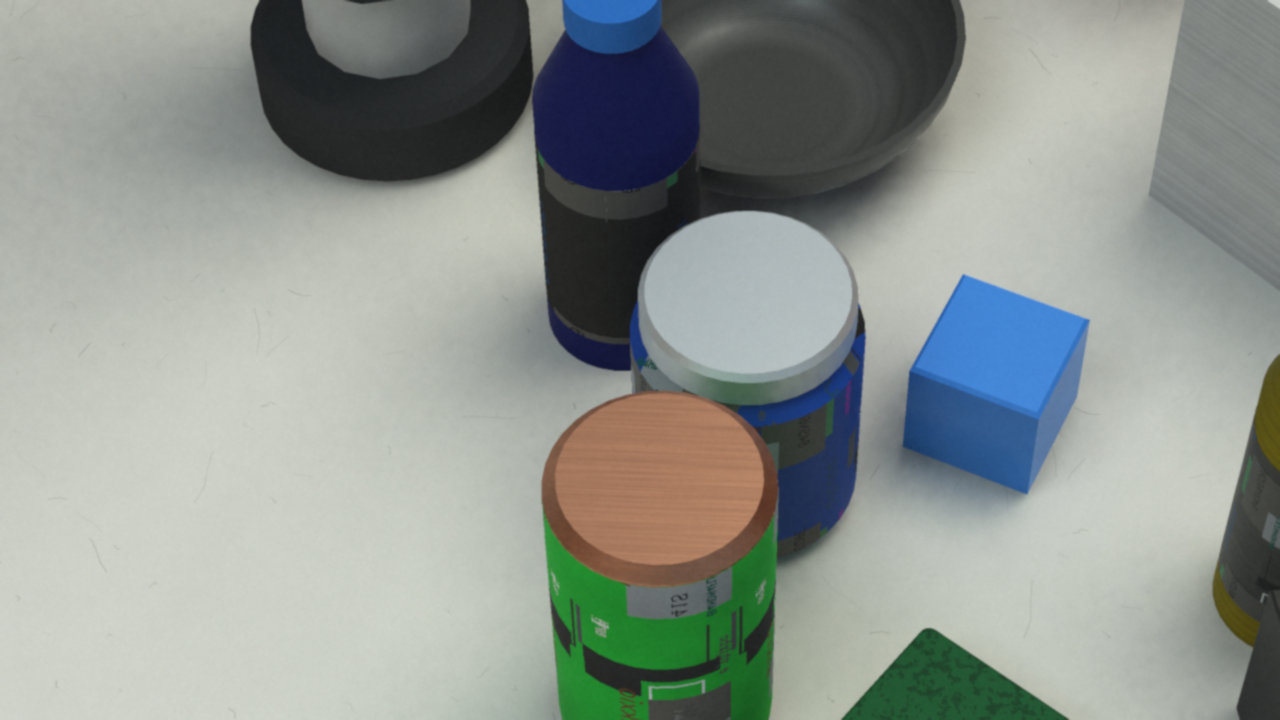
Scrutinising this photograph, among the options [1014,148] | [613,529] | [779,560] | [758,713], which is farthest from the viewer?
[1014,148]

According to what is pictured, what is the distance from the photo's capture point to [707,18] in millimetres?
1054

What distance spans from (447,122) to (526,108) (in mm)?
50

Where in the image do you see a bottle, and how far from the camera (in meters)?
[611, 167], 0.883 meters

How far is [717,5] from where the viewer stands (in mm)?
1055

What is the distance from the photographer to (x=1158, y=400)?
37.57 inches

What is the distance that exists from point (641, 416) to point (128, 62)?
1.123 ft

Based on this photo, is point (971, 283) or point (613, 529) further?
point (971, 283)

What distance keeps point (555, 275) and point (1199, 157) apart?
22.5 centimetres

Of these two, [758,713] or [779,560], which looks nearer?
[758,713]

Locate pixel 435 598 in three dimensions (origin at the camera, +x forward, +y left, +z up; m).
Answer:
(0.913, 0.065, -0.076)

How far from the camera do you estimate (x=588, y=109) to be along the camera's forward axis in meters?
0.873

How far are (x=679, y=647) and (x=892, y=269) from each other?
234 millimetres

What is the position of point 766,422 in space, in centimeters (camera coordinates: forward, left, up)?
(85.4, -3.8, -1.9)

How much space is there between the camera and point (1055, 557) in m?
0.917

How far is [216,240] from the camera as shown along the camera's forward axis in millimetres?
1005

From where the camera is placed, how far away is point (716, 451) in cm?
79.6

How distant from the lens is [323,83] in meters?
1.002

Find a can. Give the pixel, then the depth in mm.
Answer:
(662, 561), 774 mm
